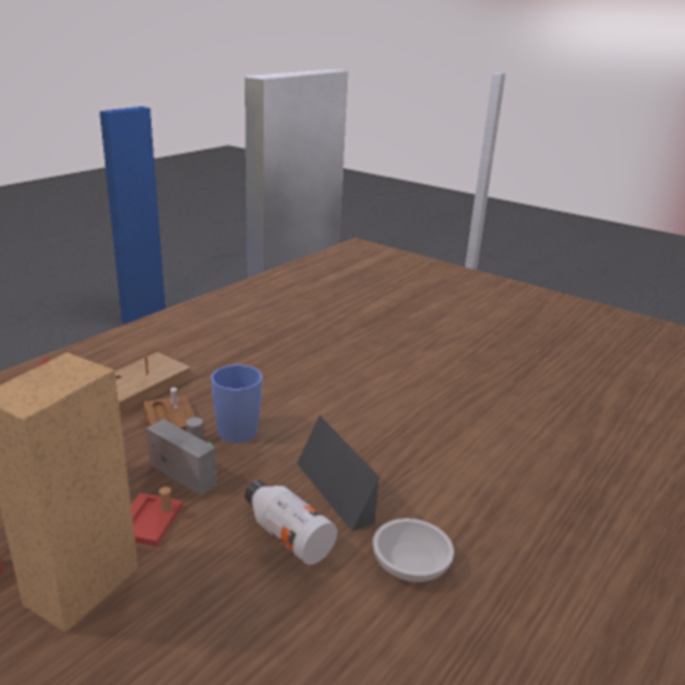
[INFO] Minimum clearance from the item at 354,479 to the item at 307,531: 1.7 in
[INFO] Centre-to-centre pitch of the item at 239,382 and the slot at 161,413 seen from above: 4.6 in
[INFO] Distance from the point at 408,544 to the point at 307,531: 5.1 in
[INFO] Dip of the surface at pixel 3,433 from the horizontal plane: 90 deg
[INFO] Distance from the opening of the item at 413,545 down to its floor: 0.8 in
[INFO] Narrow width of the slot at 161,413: 0.7 in
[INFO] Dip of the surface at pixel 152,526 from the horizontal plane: 0 deg
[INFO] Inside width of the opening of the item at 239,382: 2.6 in
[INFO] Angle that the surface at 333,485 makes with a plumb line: 25 deg
